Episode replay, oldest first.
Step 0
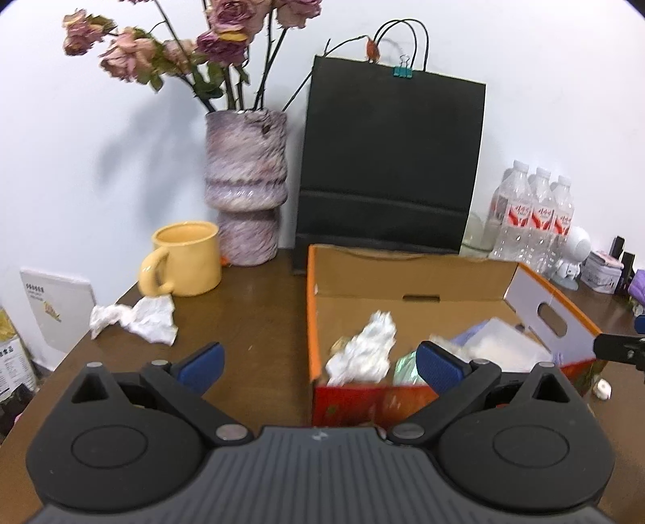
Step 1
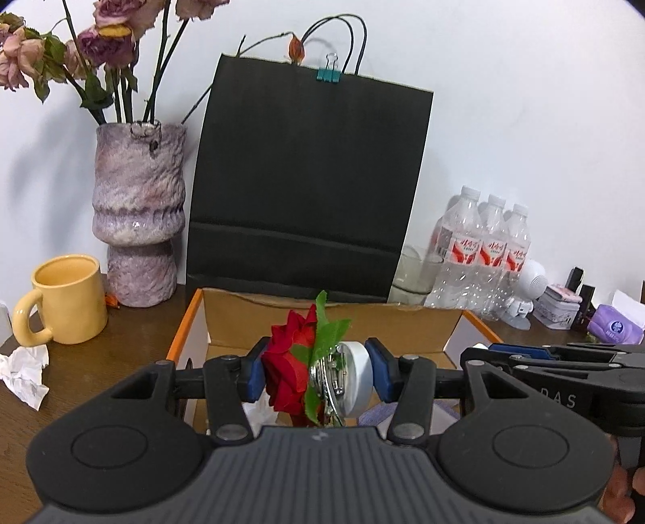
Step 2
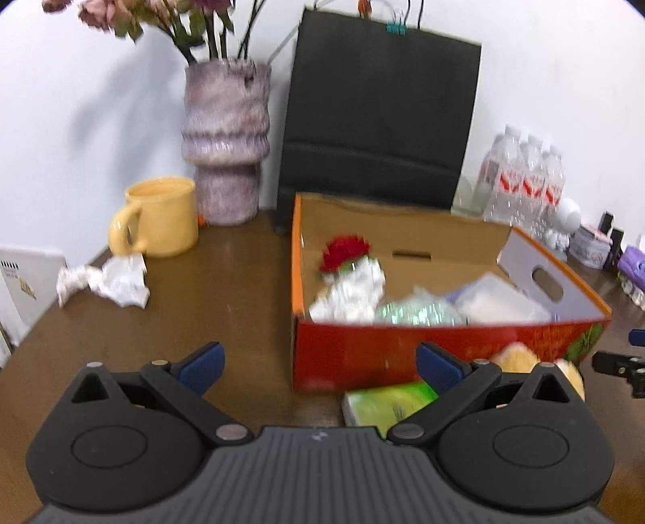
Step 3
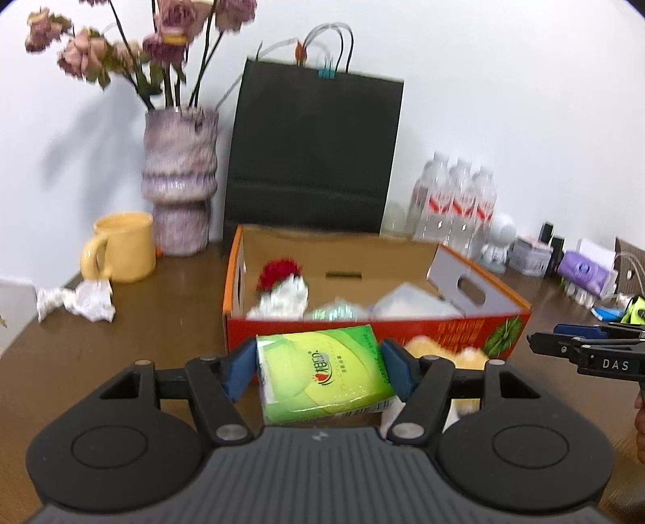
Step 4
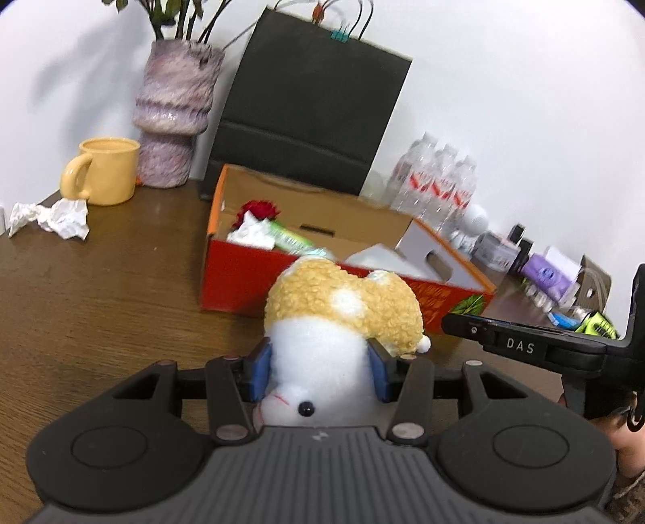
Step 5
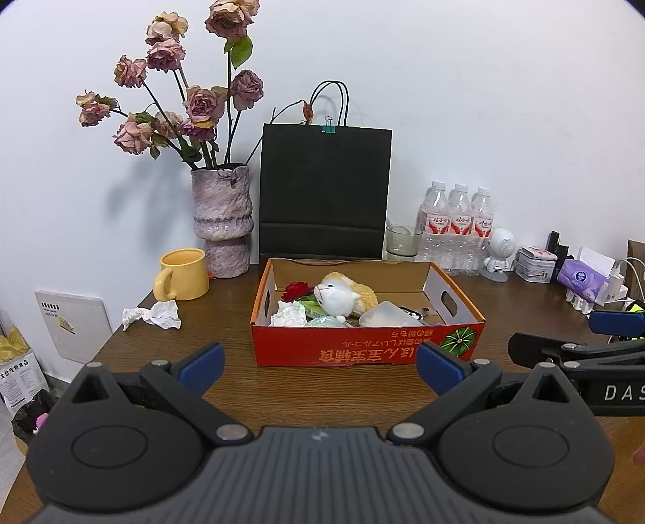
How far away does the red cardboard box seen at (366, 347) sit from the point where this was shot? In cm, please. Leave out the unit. 38.4
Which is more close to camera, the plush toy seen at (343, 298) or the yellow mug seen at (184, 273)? plush toy
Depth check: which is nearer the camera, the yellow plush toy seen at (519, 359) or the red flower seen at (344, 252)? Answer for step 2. yellow plush toy
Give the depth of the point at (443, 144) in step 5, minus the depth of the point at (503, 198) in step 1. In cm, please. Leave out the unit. 19.8
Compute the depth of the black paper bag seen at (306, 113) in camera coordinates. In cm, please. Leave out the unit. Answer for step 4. 41.7
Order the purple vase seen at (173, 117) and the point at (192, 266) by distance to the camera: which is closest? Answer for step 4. point at (192, 266)
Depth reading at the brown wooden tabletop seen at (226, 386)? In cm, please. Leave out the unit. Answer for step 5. 35.5
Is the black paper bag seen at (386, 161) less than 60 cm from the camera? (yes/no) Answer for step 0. yes
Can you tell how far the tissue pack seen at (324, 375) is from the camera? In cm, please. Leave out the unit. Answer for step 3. 12.7
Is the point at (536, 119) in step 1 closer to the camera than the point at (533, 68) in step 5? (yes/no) yes
